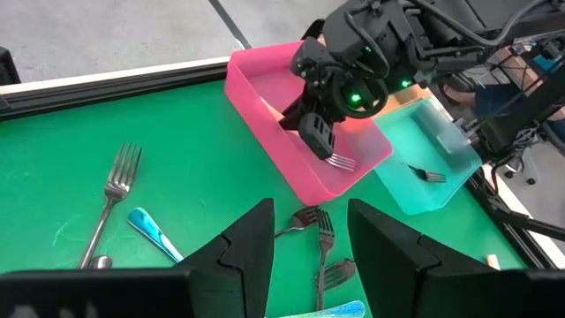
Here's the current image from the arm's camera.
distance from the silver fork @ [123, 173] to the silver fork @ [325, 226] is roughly 10.6 inches
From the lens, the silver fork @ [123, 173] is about 12.7 inches away.
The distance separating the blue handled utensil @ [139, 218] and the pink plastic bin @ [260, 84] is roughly 11.6 inches.
